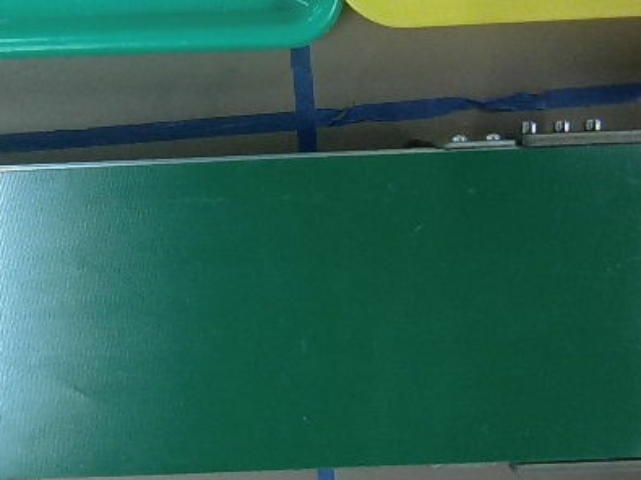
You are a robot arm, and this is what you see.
Q: Give the 3D distance separating pixel column 562, row 34 and pixel column 39, row 180. Answer in a sentence.
A: The Euclidean distance from pixel column 562, row 34 to pixel column 39, row 180 measures 27.0 cm.
Q: Does pixel column 320, row 190 lie beyond 50 cm of the camera?
A: No.
Q: Pixel column 10, row 475 is how far from the camera? Answer in a sentence.
A: The distance from the camera to pixel column 10, row 475 comes out to 35.2 cm.
Q: How far away from the viewer does pixel column 276, row 370 sit? Answer in a sentence.
A: The distance from the camera to pixel column 276, row 370 is 35.2 cm.
